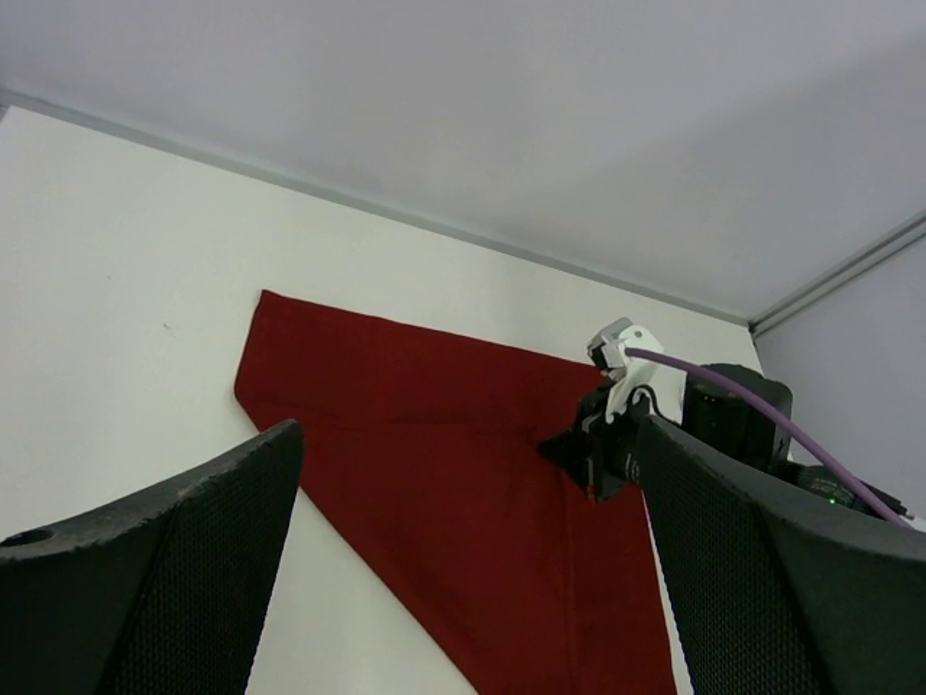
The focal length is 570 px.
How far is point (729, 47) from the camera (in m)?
0.590
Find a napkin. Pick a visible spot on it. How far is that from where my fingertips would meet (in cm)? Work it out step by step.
Where the fingertips would meet: pixel (464, 421), depth ≈ 14.9 cm
Napkin: pixel (434, 493), depth ≈ 58.3 cm
Forward = object depth − fingertip depth = 58.3 − 14.9 = 43.4 cm
Right of the fingertips ≈ -3.6 cm
Down from the fingertips ≈ 12.8 cm
Total distance = √(forward² + right² + down²) = √(43.4² + (-3.6)² + 12.8²) = 45.4 cm
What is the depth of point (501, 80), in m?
0.613
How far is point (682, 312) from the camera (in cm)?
94.8
